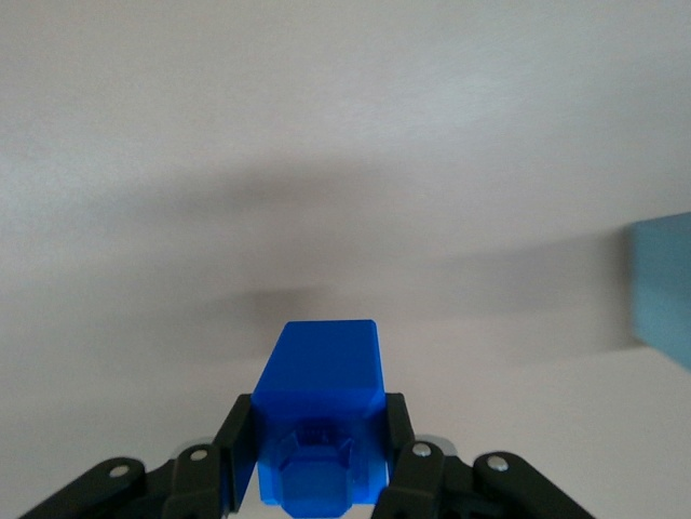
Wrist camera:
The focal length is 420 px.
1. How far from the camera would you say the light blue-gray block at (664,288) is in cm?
About 27.4 cm
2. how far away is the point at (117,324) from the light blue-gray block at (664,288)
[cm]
About 39.3 cm
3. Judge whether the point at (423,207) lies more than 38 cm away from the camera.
No
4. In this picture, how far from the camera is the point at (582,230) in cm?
About 29.9 cm
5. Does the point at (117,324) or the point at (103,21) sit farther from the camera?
The point at (117,324)
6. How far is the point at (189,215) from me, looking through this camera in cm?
About 29.7 cm
